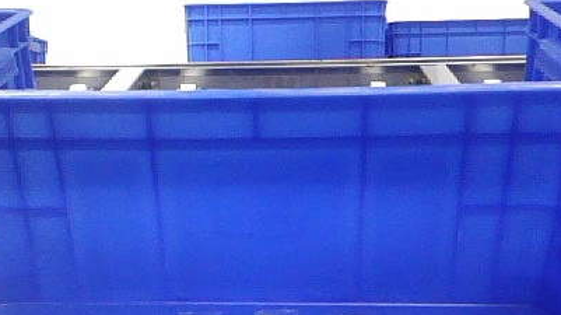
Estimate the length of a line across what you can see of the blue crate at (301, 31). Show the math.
Real size ≈ 38.7 cm
Edges: (188, 33), (385, 28)
Apparent size = √((385 − 188)² + (33 − 28)²) = 197 px
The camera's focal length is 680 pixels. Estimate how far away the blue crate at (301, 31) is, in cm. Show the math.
Distance from the camera = focal length × real size / apparent size = 680 × 38.7 / 197 = 133.6 cm
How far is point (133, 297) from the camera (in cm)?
48.9
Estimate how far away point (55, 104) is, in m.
0.434
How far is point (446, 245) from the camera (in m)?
0.456
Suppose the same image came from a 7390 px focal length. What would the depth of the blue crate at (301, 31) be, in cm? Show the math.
Distance from the camera = focal length × real size / apparent size = 7390 × 38.7 / 197 = 1451.7 cm
